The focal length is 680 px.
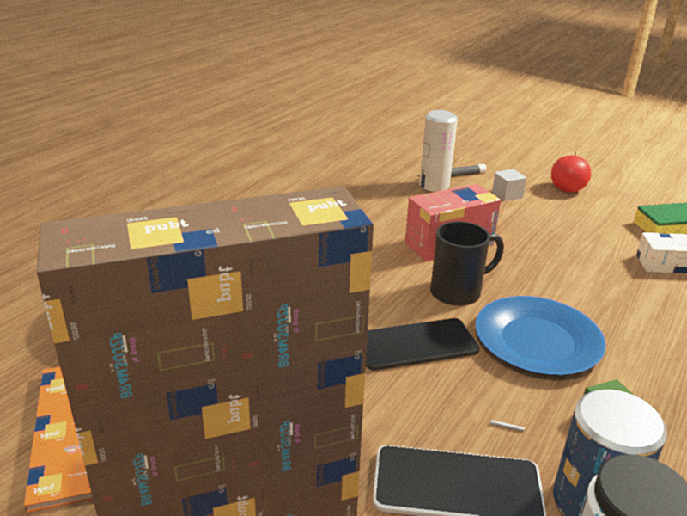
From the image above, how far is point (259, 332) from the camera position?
0.443 meters

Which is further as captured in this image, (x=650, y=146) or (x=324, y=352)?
(x=650, y=146)

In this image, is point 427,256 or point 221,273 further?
point 427,256

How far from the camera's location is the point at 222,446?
0.484 metres

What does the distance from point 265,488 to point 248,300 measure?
6.96 inches

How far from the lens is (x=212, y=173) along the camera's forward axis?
1228 mm

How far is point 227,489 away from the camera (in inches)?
20.00

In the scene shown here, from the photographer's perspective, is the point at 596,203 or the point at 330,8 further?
the point at 330,8

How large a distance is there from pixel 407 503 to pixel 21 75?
1540 millimetres

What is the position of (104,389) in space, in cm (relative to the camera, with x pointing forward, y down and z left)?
(42.5, 8.2, 15.0)

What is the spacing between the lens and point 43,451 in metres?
0.652

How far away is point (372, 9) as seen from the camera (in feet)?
8.113

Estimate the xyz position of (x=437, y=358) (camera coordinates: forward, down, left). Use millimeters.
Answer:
(794, 117, -110)

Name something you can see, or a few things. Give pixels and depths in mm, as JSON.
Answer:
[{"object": "plate", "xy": [540, 334], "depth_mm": 840}, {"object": "phone", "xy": [455, 484], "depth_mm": 634}, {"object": "can", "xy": [602, 439], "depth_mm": 552}]

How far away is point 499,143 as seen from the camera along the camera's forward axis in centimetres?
139.2

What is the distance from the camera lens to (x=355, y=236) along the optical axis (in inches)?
16.86

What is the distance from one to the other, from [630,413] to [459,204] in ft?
1.503

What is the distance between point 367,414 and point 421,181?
567 millimetres
